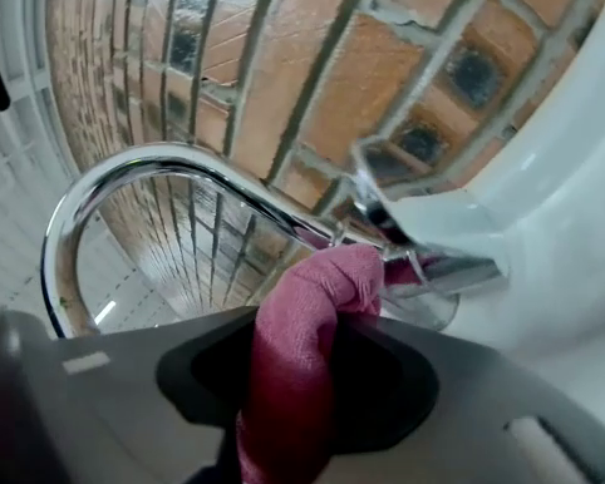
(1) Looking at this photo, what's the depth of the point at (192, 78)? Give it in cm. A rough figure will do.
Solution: 14 centimetres.
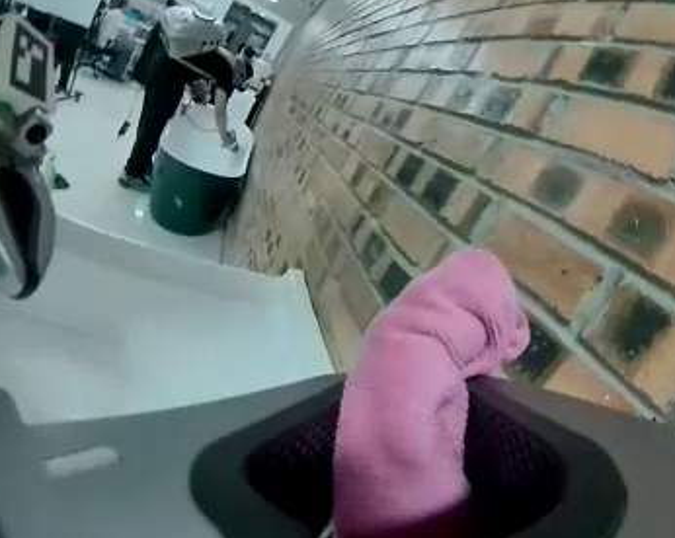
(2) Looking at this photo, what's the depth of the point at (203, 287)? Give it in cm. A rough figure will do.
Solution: 53 centimetres.
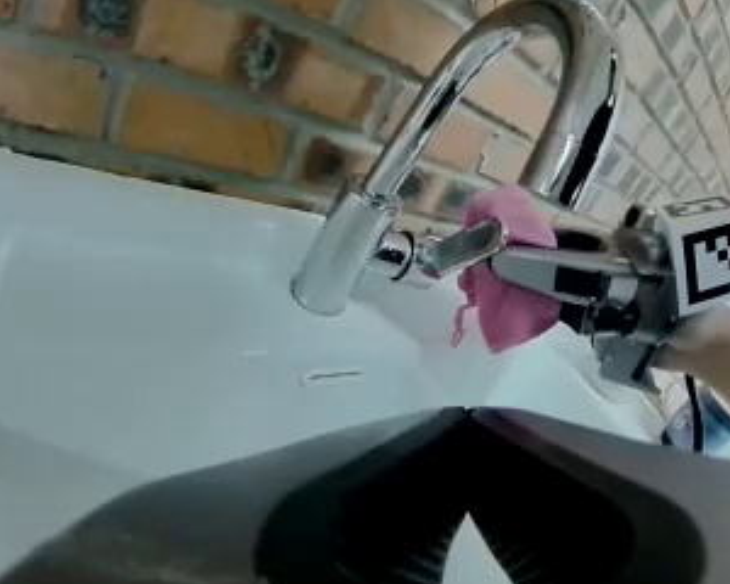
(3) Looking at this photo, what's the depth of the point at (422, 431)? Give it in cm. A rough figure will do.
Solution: 9 centimetres.
